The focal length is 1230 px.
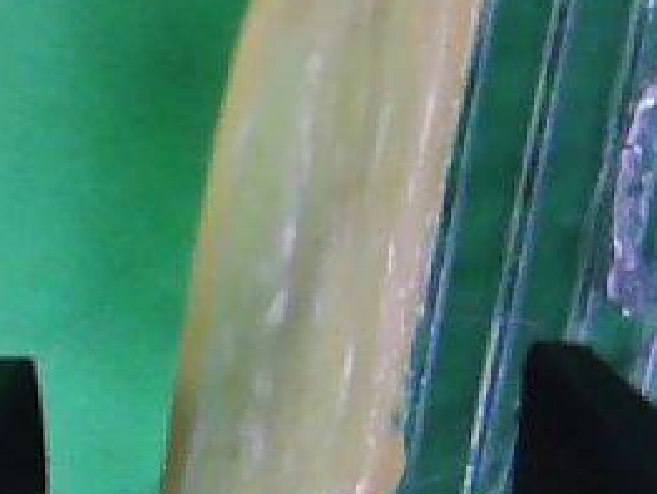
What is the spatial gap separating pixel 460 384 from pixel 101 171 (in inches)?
2.49

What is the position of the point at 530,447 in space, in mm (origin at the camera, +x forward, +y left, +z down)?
(118, -18, 18)

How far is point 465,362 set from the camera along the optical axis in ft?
0.63

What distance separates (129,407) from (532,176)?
0.232 ft

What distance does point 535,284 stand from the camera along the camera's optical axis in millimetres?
188

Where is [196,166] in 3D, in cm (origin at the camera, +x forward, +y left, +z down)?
(18.0, 1.9, -1.2)

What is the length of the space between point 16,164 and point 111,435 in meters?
0.04

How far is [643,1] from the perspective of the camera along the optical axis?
173 mm

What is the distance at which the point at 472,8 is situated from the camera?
0.556 ft

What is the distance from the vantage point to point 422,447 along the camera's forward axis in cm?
19.6

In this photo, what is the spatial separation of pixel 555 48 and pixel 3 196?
8.3 centimetres

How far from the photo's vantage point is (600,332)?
0.626 ft

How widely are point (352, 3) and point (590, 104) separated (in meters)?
0.07

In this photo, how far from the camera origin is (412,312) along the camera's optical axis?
0.586 ft

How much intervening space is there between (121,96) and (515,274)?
0.06 metres

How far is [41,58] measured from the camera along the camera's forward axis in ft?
0.57

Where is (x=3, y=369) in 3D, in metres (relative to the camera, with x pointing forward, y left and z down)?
(0.113, 0.029, 0.011)

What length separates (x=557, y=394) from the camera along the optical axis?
108 mm
